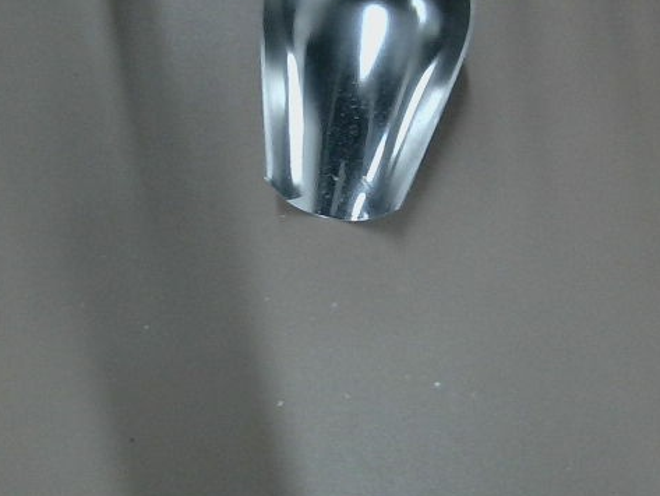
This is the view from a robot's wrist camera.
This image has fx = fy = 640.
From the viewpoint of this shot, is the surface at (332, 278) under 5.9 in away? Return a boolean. False
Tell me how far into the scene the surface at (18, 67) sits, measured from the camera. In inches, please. 13.2
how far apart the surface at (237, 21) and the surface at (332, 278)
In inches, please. 5.6
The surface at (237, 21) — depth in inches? 13.1
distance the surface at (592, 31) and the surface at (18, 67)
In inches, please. 11.7
